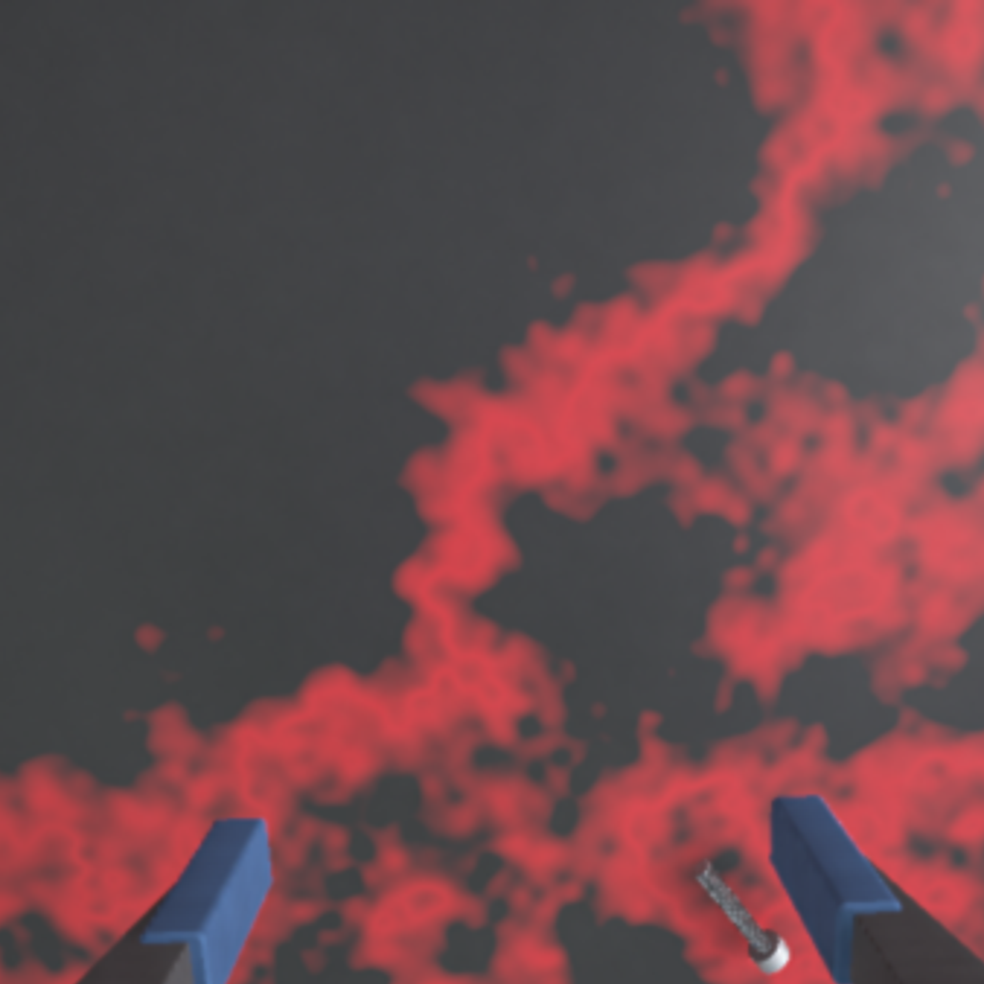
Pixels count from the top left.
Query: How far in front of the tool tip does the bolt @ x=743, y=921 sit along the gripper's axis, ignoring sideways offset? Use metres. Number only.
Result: 0.025
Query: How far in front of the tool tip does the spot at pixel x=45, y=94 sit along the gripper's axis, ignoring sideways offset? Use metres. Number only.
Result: 0.024
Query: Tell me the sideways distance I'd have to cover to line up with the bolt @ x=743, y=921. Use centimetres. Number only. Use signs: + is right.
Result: 4.6
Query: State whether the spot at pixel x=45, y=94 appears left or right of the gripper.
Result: left
